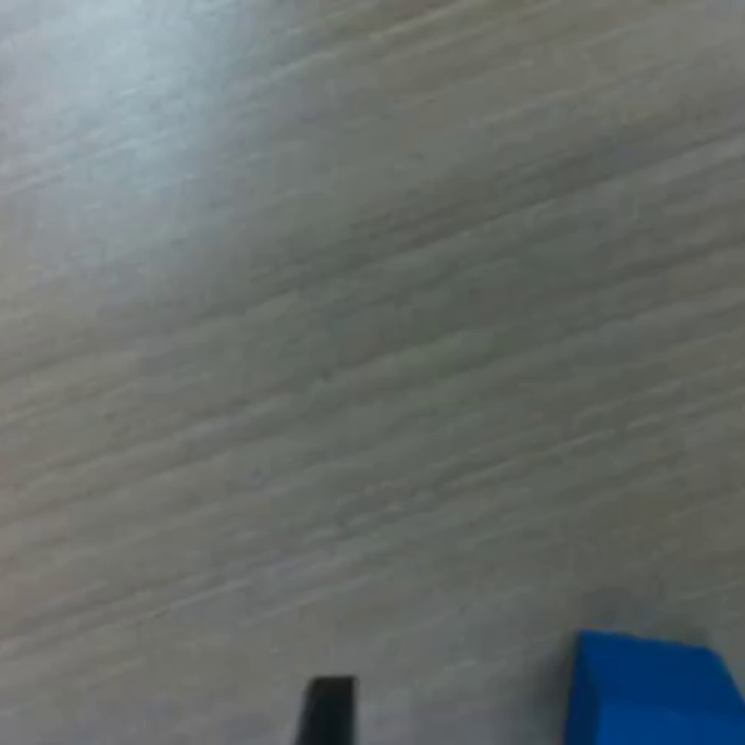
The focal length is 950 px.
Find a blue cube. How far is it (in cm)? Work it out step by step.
Location: (641, 691)
Opposite edges: (573, 688), (736, 688)
Size in pixels = 736 - 573 = 163 px
Real size ≈ 2.8 cm
Distance = focal length × real size / size in pixels = 950 × 2.8 / 163 = 16.3 cm
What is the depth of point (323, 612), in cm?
17.9
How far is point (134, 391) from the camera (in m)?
0.175
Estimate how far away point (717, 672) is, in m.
0.166
